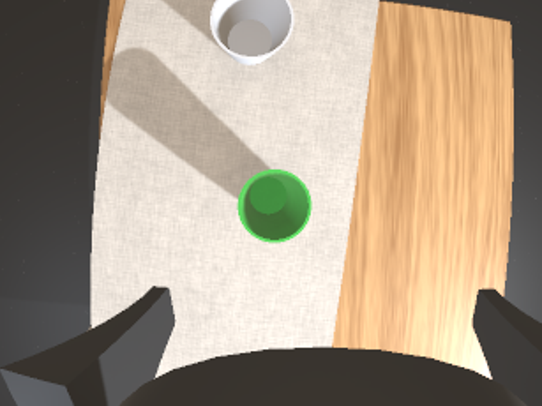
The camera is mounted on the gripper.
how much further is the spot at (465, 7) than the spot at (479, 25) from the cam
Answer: 88.5 cm
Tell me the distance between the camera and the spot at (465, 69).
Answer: 52.6 cm
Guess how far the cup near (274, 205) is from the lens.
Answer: 52.4 cm
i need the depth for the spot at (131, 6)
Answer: 48.3 cm
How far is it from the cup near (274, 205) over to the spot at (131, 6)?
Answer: 31.4 cm
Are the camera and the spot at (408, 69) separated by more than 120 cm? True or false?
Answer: False
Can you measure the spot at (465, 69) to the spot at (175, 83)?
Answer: 39.1 cm
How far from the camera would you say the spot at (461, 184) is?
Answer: 54.6 cm
